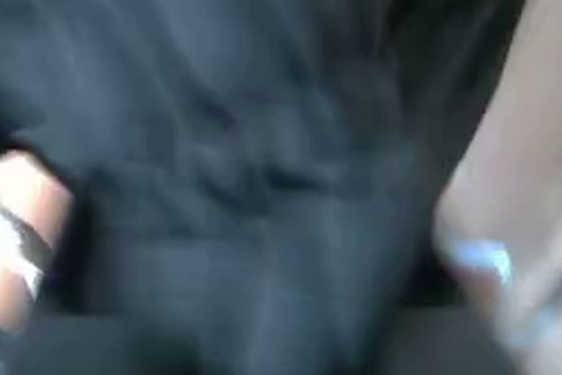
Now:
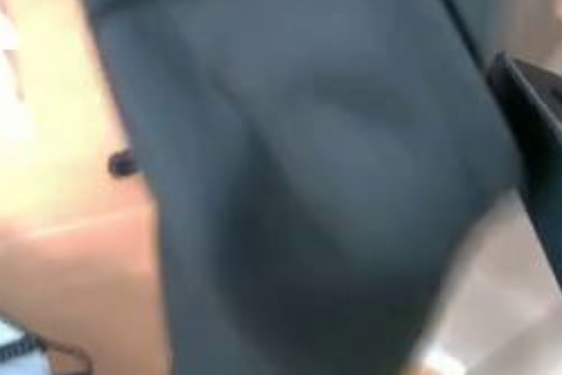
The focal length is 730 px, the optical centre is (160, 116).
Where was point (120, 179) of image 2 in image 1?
hidden
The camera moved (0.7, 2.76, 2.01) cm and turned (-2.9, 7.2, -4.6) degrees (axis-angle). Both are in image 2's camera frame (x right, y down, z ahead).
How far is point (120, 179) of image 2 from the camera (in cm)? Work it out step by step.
In image 1: hidden, so can't triangulate
Depth by eye ≈ 136.7 cm
